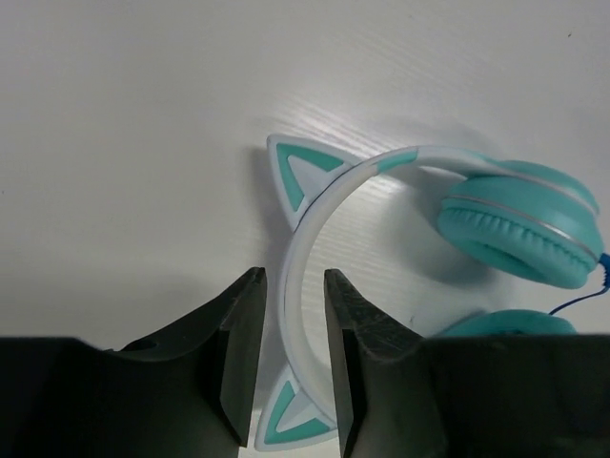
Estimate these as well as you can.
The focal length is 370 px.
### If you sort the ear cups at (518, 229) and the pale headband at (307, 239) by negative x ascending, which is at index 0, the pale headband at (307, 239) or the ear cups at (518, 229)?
the ear cups

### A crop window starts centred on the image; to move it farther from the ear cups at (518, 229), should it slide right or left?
left

